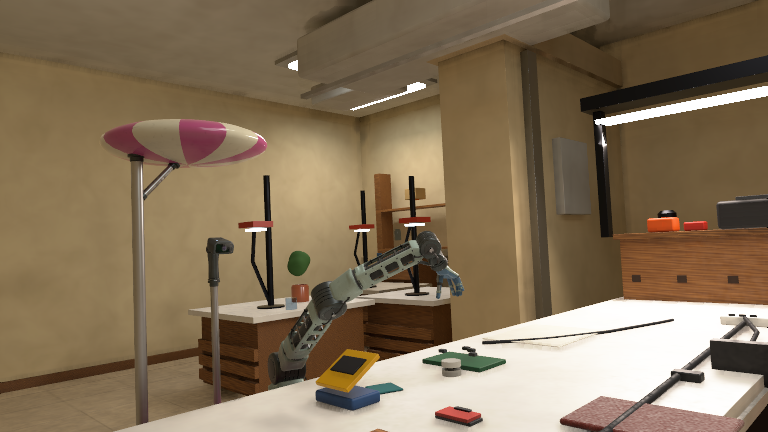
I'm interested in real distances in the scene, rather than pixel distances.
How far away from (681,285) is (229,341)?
12.013 feet

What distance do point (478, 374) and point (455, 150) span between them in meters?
3.073

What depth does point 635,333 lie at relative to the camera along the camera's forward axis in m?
2.591

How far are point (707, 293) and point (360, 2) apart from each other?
11.848ft

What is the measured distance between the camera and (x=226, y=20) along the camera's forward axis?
5056 millimetres

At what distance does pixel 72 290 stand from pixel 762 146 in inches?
284.83

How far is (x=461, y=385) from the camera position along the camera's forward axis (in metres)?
1.808

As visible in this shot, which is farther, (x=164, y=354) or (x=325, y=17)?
(x=164, y=354)

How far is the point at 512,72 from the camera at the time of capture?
4492mm

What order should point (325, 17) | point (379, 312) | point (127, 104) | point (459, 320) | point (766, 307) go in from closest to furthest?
point (766, 307)
point (459, 320)
point (325, 17)
point (379, 312)
point (127, 104)

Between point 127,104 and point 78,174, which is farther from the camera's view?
point 127,104

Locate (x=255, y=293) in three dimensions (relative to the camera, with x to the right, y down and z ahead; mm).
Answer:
(-1797, 1084, 7490)

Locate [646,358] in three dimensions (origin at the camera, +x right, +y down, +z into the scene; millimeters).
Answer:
(1014, 551, 2070)

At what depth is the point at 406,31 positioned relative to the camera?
165.37 inches

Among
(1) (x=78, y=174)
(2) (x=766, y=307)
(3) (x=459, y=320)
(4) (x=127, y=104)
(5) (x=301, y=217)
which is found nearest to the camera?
(2) (x=766, y=307)

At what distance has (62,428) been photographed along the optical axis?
4140 mm

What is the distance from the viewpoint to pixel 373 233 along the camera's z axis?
8890 millimetres

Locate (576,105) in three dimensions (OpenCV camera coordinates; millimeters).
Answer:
(1913, -1098, 5322)

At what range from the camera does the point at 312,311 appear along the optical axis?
6.389ft

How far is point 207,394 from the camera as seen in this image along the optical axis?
4.932 meters

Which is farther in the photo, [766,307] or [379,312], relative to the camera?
[379,312]

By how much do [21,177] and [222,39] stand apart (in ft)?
8.422

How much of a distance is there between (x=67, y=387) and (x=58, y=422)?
4.282 feet
